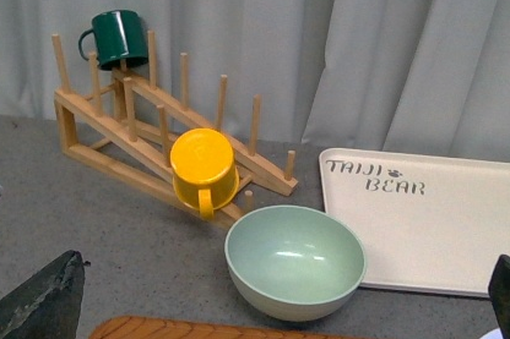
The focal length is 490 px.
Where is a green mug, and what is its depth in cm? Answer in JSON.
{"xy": [119, 34], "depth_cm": 67.3}
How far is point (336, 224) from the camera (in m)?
0.510
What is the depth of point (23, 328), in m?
0.075
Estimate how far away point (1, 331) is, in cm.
7.3
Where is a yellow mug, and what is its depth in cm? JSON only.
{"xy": [206, 179], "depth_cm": 50.4}
